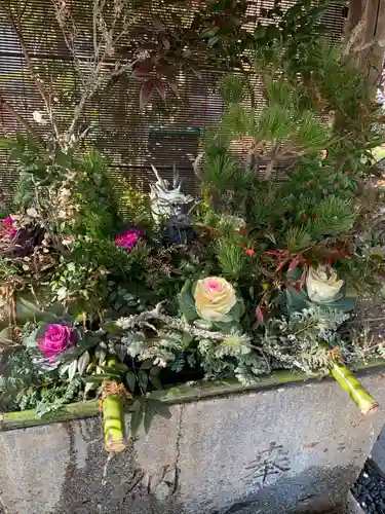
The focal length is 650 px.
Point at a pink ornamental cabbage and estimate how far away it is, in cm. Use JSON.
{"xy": [56, 340], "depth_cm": 149.9}
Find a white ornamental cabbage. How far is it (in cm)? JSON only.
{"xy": [322, 284], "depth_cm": 160.4}
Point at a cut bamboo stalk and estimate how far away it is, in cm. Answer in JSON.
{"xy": [113, 414], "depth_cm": 144.0}
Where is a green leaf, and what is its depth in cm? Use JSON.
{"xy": [136, 416], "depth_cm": 152.2}
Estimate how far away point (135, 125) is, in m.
2.092
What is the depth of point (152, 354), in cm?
157.4
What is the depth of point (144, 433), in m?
1.572
